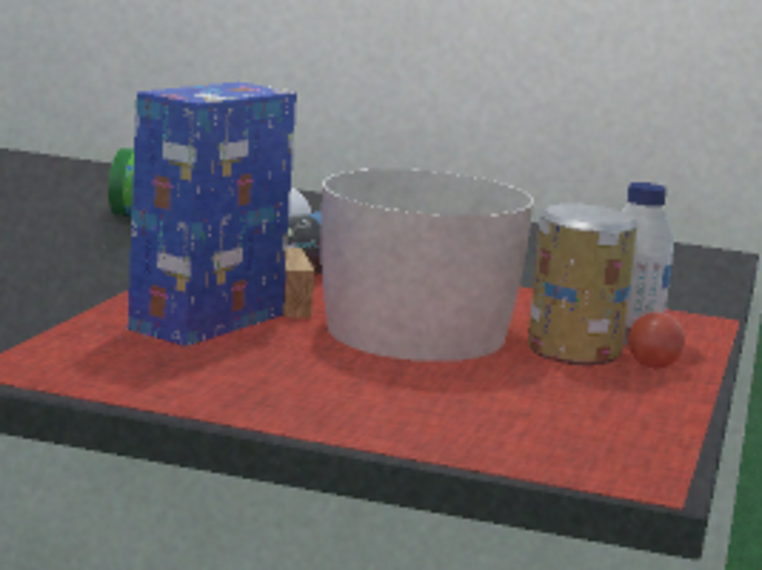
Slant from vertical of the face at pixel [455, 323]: 9°
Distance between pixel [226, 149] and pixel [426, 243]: 160mm
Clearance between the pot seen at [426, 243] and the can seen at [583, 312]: 7mm
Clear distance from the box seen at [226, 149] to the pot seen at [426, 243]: 27mm
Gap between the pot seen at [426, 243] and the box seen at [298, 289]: 9mm
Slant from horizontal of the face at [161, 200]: 90°
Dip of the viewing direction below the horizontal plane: 16°
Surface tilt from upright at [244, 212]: 0°
